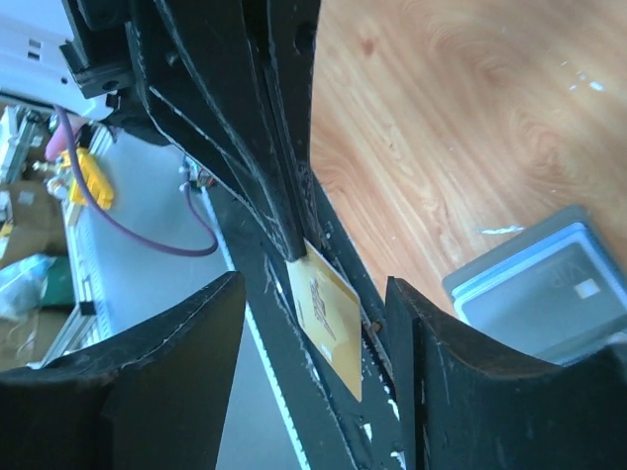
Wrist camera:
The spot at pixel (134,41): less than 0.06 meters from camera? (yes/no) No
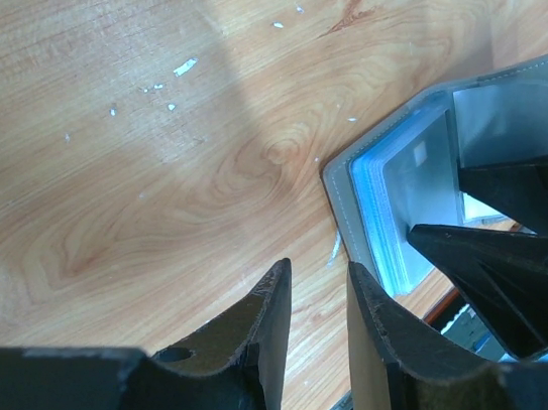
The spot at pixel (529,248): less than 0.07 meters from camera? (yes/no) No
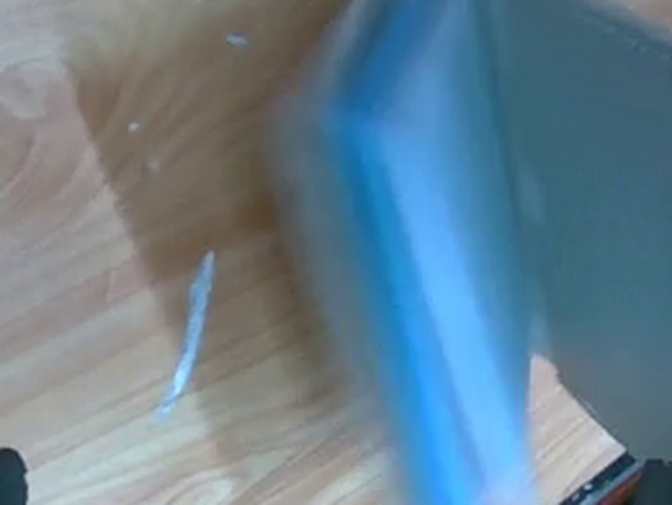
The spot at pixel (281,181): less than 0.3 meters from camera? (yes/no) Yes
